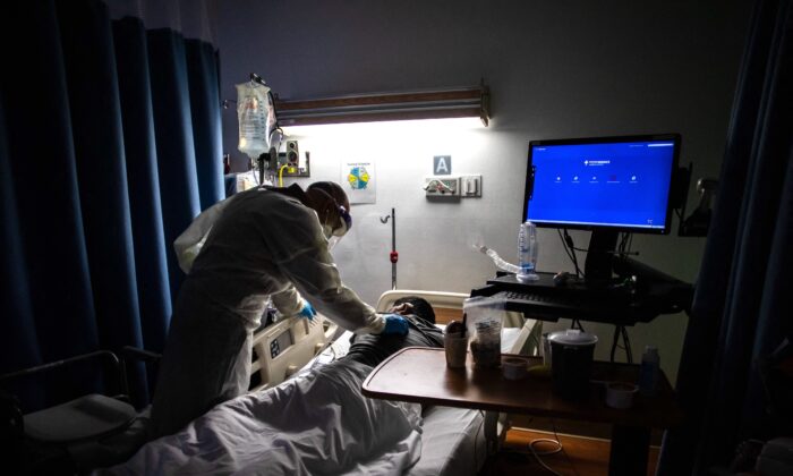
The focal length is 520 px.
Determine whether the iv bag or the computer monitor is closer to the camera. Pretty sure it's the computer monitor.
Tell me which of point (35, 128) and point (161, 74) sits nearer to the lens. I'd say point (35, 128).
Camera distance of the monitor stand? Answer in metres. The monitor stand sits about 1.58 m away.
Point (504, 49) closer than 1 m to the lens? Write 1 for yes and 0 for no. 0
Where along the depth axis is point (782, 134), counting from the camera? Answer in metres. That's 1.09 m.
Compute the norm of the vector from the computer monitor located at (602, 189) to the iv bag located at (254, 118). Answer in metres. approx 1.43 m
